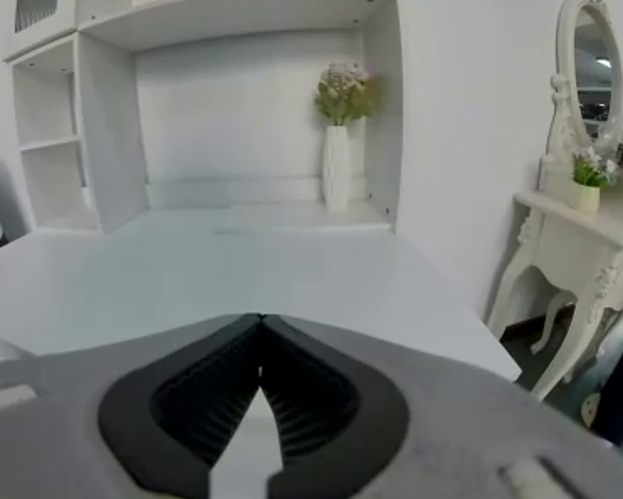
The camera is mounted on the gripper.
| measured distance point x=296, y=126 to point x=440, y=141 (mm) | 454 |
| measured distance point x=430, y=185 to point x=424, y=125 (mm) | 193 |
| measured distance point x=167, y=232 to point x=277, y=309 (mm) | 379 |
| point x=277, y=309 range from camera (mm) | 347 |
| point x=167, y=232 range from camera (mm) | 549 |
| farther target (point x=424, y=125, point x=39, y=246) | point x=424, y=125 |
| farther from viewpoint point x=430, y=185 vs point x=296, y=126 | point x=430, y=185 |
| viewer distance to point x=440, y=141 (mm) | 719 |
